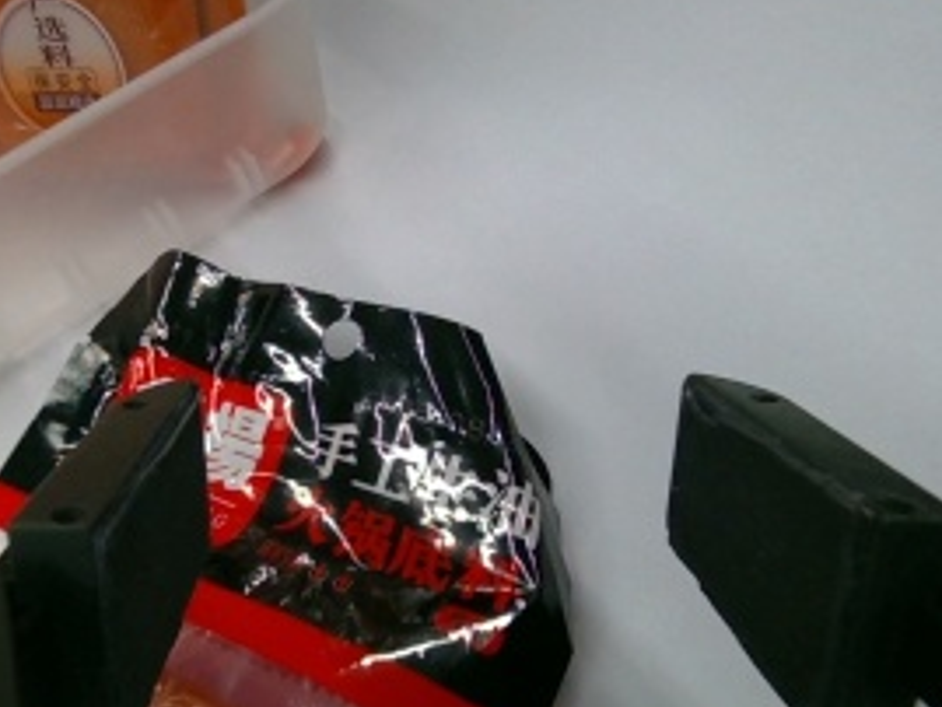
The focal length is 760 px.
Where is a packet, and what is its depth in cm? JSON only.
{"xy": [383, 579], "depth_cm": 12.4}
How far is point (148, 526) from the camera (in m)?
0.07
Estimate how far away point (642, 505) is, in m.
0.14
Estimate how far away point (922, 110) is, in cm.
17.9
